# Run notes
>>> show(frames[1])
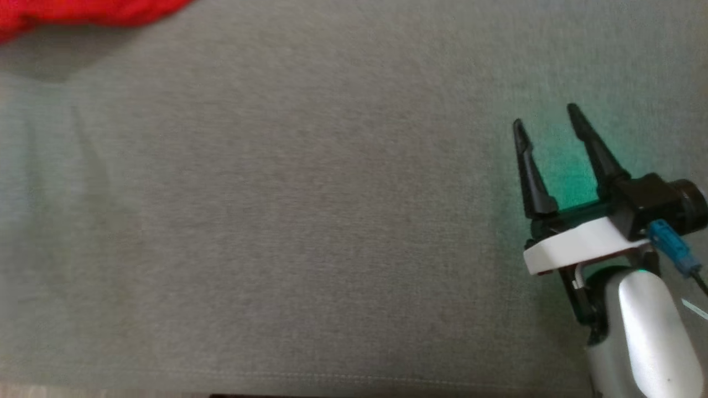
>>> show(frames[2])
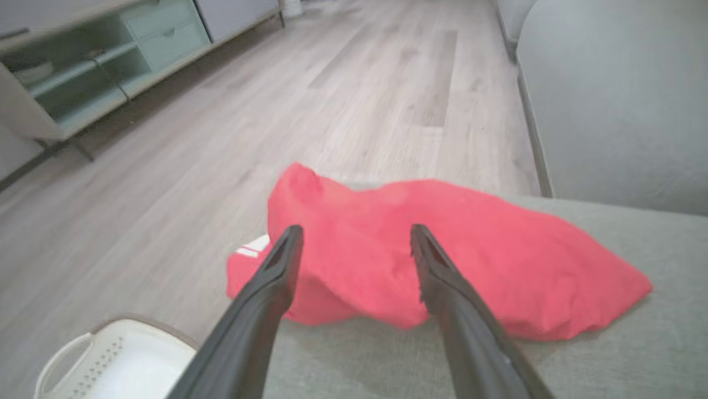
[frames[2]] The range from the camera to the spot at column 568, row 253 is 8.5 inches.
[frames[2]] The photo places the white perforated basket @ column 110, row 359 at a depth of 19.1 inches.
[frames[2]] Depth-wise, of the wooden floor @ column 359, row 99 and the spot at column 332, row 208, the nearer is the spot at column 332, row 208.
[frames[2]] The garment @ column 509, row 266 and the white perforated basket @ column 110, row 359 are 27.0 inches apart.
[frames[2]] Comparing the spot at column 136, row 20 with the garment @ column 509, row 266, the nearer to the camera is the garment @ column 509, row 266.
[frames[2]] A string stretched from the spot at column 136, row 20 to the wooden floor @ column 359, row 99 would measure 45.2 inches.
